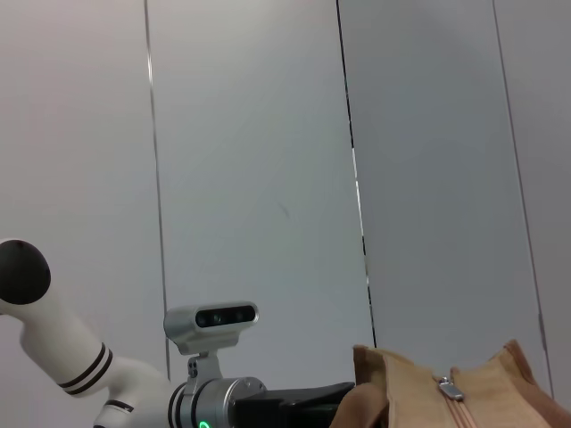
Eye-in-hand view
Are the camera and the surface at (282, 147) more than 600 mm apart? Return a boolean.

True

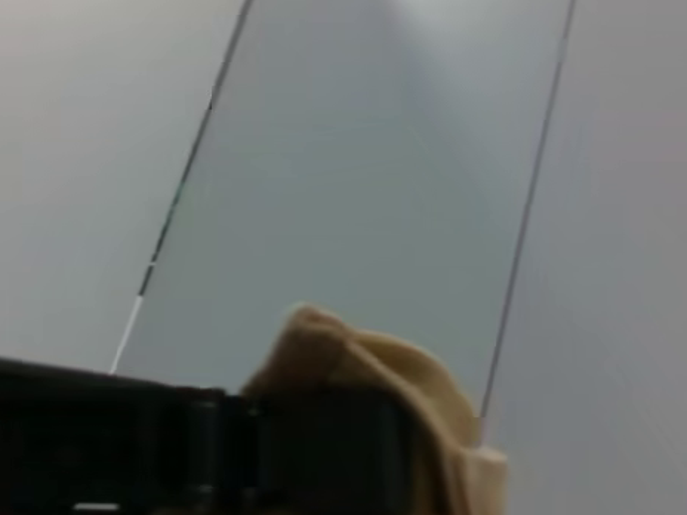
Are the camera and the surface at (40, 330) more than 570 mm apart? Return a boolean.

True

